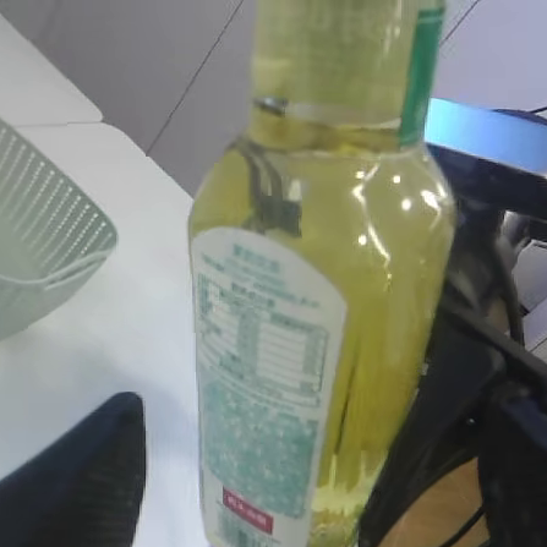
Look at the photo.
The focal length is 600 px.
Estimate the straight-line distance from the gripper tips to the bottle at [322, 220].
Looks like 49 mm.
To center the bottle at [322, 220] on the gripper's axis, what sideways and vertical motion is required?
Go 2 mm to the right and 34 mm up.
